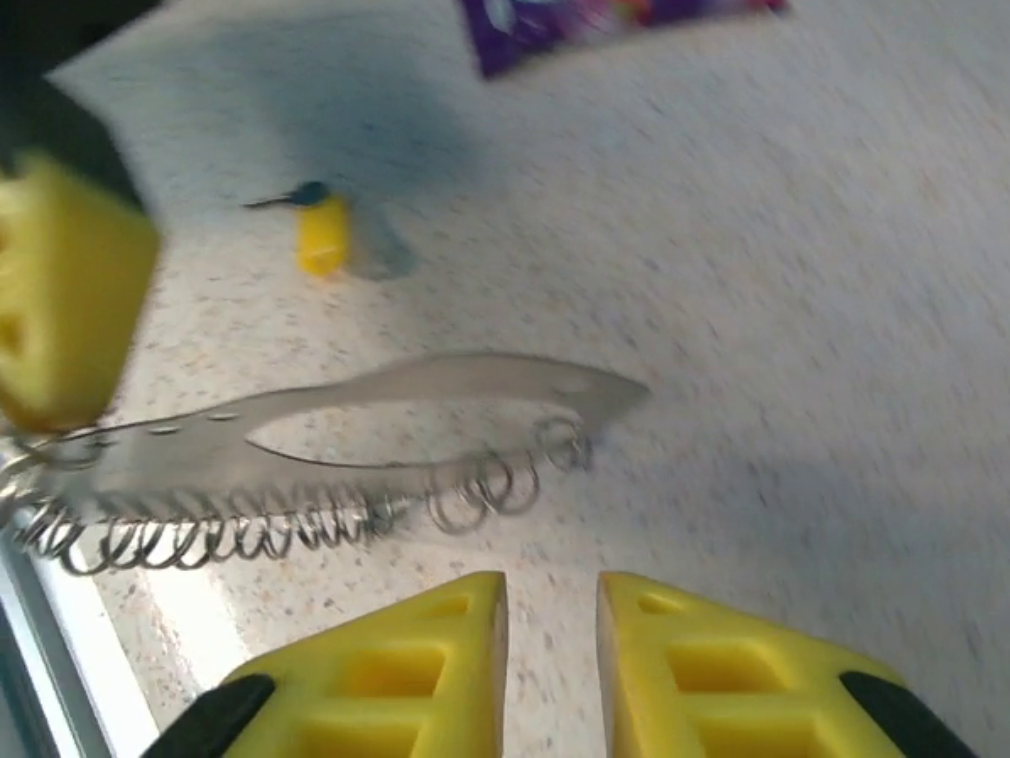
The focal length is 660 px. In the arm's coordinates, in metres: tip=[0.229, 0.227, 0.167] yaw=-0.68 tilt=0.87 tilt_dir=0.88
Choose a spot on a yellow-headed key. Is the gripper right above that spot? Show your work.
Yellow-headed key: at (321, 232)
Going straight down, the gripper lands at: (547, 630)
Offset right in the picture ≈ -0.098 m
Offset up in the picture ≈ 0.163 m
Picture right, in the arm's axes = (cos(yaw), sin(yaw)) = (cos(-0.68), sin(-0.68)) = (0.778, -0.629)
Picture up, in the arm's axes = (-sin(yaw), cos(yaw)) = (0.629, 0.778)
Move = offset right * picture right + offset up * picture up = -0.098 * (0.778, -0.629) + 0.163 * (0.629, 0.778) = (0.026, 0.188) m
New position = tip + move = (0.229, 0.227) + (0.026, 0.188) = (0.255, 0.415) m
Distance to move = sqrt(0.026^2 + 0.188^2) = 0.190 m
Lined up (within 0.02 m)? 0.190 >= 0.02, so no
